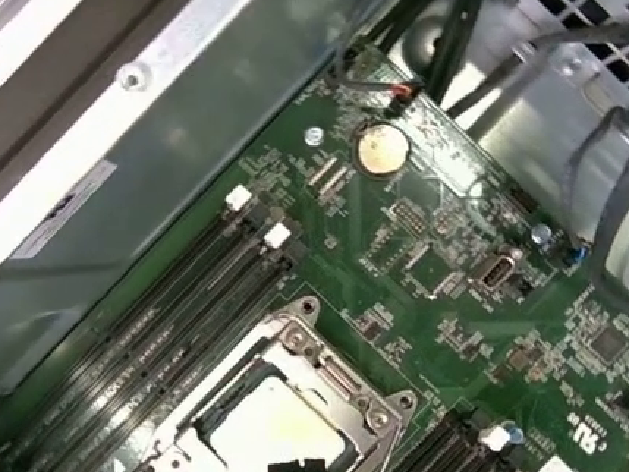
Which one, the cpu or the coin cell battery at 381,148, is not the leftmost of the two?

The coin cell battery

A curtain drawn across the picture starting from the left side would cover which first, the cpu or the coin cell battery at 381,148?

The cpu

